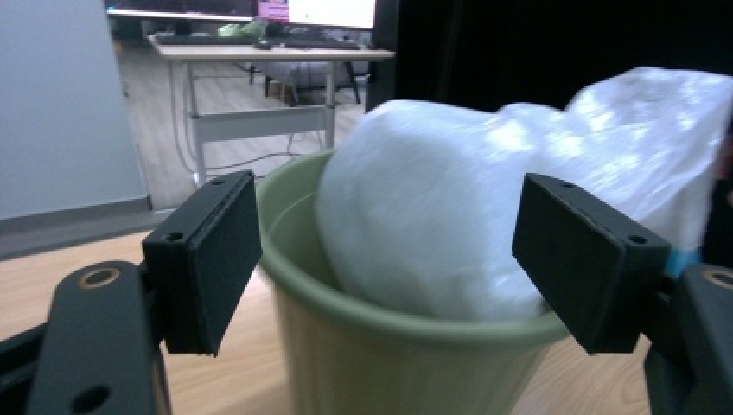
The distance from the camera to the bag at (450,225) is 0.20 m.
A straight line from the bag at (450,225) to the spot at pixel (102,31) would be 1.72 m long.
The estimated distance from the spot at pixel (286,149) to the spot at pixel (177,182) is 0.76 m.
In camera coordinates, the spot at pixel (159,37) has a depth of 1.51 m.
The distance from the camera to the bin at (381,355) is 0.17 m.
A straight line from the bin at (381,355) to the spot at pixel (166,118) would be 3.29 m long.
